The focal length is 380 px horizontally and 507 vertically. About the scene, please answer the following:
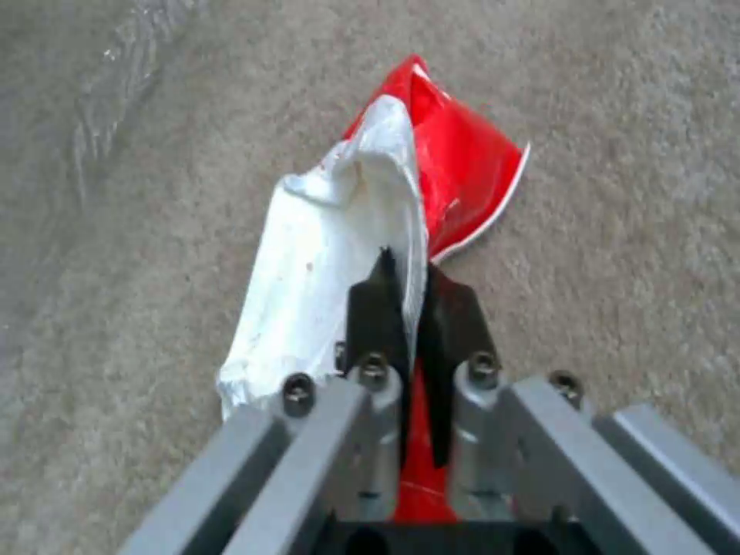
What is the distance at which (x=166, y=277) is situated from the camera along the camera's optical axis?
0.539 feet

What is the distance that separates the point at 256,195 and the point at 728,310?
196 millimetres

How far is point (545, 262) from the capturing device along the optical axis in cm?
15.3

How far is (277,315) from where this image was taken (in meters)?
0.150

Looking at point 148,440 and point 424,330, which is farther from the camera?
point 148,440

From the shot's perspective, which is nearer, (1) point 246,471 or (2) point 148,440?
(1) point 246,471

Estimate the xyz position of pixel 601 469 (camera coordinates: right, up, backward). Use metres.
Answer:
(0.037, -0.023, -0.060)

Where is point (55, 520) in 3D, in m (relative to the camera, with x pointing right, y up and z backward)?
(-0.111, -0.064, -0.131)

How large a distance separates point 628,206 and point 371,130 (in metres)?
0.115

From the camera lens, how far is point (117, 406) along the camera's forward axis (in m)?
0.144

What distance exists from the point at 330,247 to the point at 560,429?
103mm

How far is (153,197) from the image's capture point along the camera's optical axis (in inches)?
7.18

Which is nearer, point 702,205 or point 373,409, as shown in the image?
point 373,409

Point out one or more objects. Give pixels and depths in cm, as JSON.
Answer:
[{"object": "packet", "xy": [362, 223], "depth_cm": 14.5}]

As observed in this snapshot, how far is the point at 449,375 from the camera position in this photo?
9.3 cm

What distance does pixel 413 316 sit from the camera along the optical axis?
0.385 feet

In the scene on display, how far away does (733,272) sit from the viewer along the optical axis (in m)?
0.145

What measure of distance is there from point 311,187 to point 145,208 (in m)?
0.088
